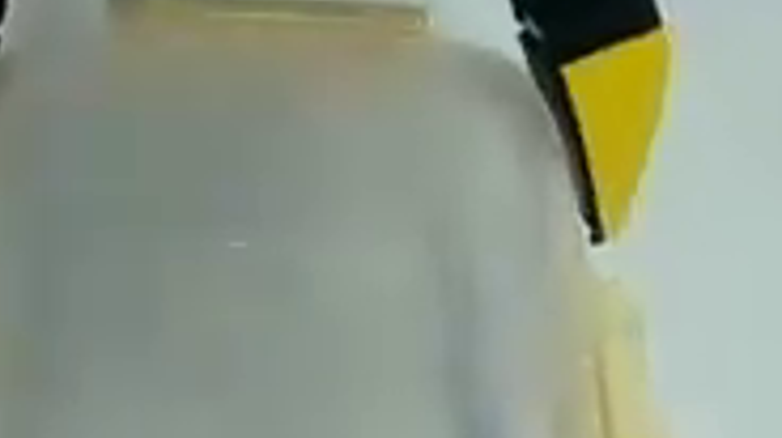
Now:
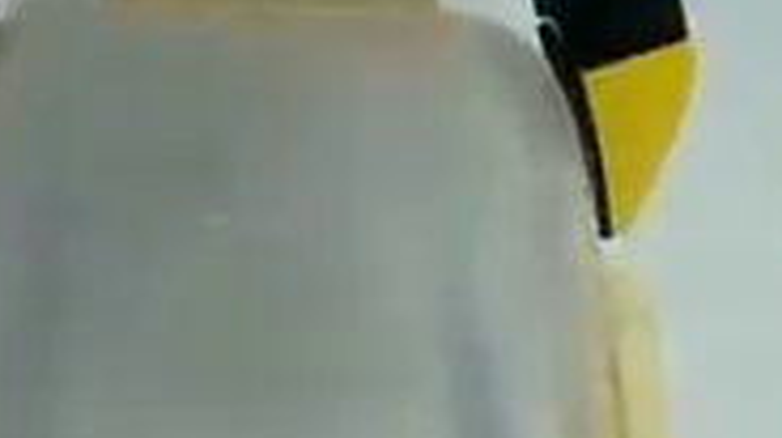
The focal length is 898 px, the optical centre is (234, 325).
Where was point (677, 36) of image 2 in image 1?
moved
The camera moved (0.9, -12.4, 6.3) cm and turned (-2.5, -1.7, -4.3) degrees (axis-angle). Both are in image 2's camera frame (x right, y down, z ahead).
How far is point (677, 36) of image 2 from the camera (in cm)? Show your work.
In image 1: it moved, so can't triangulate
Estimated depth ≈ 12.9 cm
